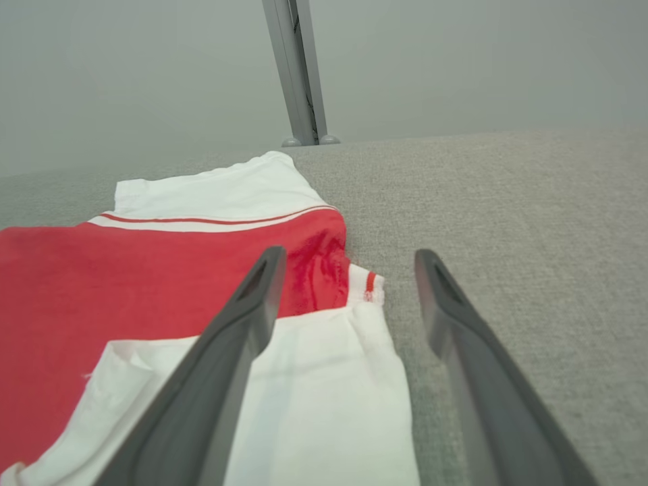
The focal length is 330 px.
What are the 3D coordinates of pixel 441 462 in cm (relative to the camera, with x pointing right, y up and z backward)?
(3.8, -7.2, -10.4)

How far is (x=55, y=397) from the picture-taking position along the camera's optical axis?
0.142m

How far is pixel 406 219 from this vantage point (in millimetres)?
197

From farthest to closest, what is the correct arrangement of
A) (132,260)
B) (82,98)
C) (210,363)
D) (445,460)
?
1. (82,98)
2. (132,260)
3. (445,460)
4. (210,363)

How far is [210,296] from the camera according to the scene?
16.7 centimetres

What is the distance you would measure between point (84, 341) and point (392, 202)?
7.07 inches

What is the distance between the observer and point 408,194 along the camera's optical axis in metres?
0.218

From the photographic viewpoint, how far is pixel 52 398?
14.2cm

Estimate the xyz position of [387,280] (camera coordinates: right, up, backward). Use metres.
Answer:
(0.031, -0.018, -0.162)

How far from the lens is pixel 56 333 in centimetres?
16.7

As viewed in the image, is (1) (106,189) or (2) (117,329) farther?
(1) (106,189)

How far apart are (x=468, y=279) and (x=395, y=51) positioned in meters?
0.462

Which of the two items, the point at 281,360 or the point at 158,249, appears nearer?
the point at 281,360

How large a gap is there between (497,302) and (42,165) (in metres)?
0.918

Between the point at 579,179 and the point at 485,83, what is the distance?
36.9 cm

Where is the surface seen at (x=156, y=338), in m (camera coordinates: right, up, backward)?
(-0.075, -0.043, -0.154)

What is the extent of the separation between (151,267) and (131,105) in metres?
0.558

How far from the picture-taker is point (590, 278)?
5.70 inches

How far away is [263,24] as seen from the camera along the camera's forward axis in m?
0.497

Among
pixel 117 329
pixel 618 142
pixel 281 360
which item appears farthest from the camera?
pixel 618 142

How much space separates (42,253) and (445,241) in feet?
0.763

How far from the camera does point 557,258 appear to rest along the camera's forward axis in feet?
0.512

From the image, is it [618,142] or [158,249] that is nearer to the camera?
[158,249]
